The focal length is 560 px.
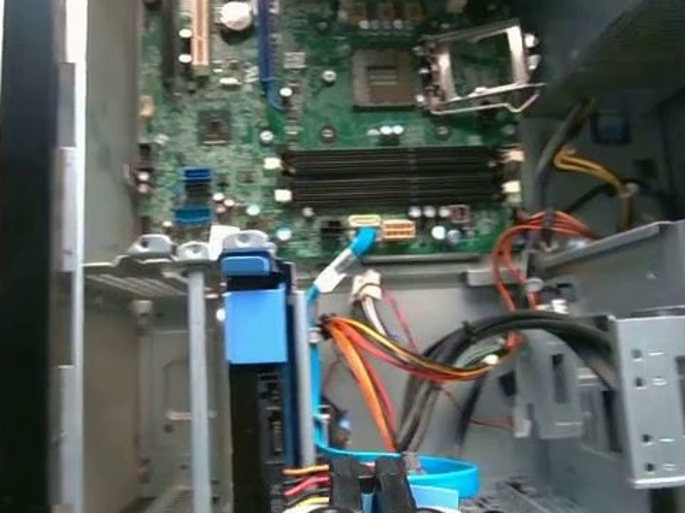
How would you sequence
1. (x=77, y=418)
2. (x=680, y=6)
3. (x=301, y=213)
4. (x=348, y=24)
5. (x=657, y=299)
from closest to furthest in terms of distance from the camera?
(x=77, y=418) < (x=657, y=299) < (x=680, y=6) < (x=301, y=213) < (x=348, y=24)

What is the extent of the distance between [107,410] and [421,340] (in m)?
0.189

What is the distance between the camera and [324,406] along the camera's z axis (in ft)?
1.101

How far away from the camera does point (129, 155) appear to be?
337mm

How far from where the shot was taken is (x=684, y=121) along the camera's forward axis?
36.7cm

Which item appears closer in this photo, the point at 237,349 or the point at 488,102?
the point at 237,349

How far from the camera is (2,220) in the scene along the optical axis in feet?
0.604

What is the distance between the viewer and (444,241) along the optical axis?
356mm

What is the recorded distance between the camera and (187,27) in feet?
1.184

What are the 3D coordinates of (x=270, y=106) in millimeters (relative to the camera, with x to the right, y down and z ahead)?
(-47, -96, 362)

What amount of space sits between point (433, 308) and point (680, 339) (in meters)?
0.169

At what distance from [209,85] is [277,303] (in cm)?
21.1

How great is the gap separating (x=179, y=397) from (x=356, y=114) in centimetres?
21.2

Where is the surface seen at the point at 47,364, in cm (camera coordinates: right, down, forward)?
(-9.5, 3.5, 17.8)

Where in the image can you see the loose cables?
[379, 342]

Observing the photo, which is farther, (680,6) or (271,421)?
(680,6)

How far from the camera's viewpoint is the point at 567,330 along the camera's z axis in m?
0.269

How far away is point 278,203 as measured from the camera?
351 millimetres
